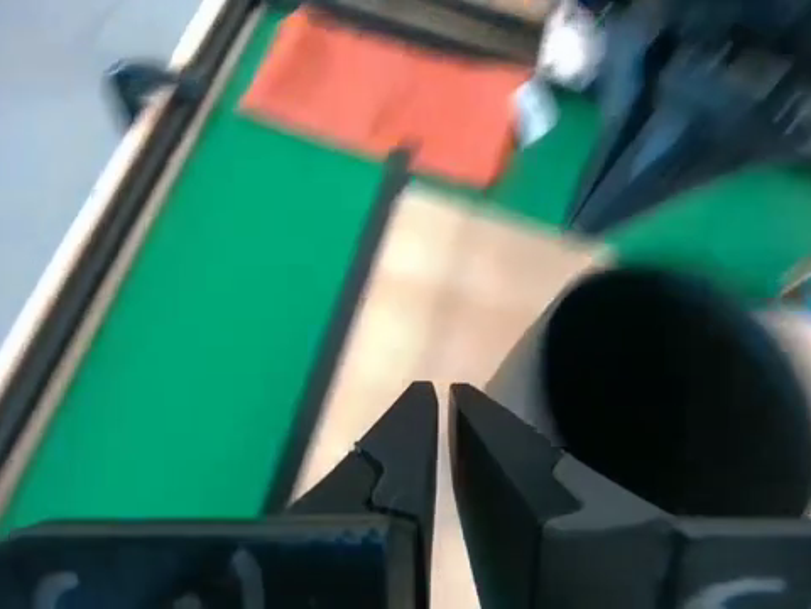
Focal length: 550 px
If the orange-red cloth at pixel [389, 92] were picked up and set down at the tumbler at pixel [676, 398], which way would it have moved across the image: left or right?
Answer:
right
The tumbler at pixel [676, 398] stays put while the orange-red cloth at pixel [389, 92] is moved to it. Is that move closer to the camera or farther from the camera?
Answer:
closer
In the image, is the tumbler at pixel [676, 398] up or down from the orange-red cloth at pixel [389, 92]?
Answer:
down
